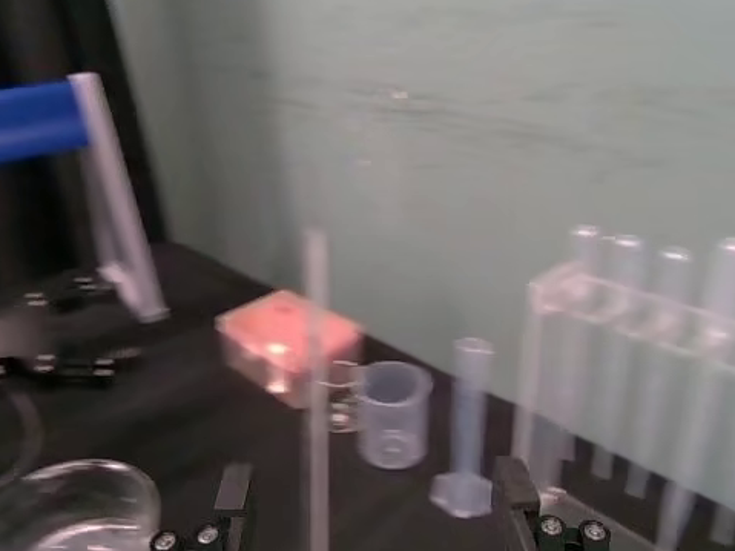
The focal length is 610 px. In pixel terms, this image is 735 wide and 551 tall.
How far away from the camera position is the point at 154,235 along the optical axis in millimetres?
1076

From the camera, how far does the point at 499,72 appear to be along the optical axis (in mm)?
732

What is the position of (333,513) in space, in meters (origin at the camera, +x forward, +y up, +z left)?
(0.442, -0.174, 0.025)

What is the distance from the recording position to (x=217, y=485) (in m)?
0.468

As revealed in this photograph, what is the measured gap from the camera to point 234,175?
127.7cm

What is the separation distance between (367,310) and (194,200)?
604 mm

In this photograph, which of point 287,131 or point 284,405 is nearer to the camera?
point 284,405

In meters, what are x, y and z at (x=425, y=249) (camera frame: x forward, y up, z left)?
(0.932, 0.040, -0.088)

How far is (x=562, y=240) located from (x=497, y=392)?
28.6 cm

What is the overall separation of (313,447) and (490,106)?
479 millimetres

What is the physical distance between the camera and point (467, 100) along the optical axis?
0.780m

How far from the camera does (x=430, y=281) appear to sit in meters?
0.952

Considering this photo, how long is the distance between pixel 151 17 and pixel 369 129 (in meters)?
0.691

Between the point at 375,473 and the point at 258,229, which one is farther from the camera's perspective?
the point at 258,229

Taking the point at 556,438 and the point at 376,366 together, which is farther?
the point at 376,366

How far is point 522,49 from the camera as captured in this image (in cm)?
70.0

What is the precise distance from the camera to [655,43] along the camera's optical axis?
59.7cm

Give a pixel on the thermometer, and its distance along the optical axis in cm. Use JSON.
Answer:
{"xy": [315, 428], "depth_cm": 51.9}
